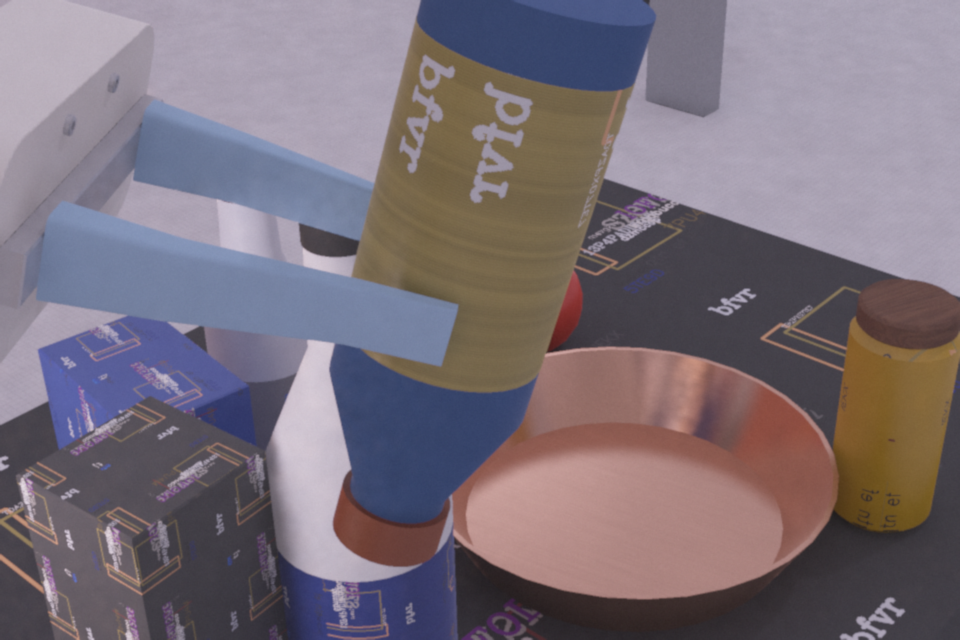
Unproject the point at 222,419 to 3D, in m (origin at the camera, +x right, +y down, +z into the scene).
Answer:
(-0.116, 0.045, 0.617)

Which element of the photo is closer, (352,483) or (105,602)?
(352,483)

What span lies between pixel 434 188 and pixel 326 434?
23.4 centimetres

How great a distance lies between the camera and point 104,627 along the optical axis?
534 mm

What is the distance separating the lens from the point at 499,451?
85.9 cm

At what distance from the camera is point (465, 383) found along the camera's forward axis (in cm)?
32.4

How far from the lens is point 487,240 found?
1.007ft

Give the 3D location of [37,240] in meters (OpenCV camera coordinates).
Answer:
(-0.094, -0.017, 0.289)

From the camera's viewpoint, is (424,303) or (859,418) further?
(859,418)

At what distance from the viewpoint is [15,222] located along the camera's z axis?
0.29 meters

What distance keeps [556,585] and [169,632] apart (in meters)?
0.23

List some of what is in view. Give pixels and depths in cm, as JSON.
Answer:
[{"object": "pan", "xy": [646, 491], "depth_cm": 82.5}, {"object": "jar", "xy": [895, 403], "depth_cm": 74.2}]

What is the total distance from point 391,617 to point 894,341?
0.33 meters

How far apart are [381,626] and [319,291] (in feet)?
0.93

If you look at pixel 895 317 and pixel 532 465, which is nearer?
pixel 895 317

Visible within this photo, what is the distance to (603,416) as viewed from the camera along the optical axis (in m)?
0.89

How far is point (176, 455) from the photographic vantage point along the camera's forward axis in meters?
0.53

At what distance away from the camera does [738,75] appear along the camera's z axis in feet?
10.23
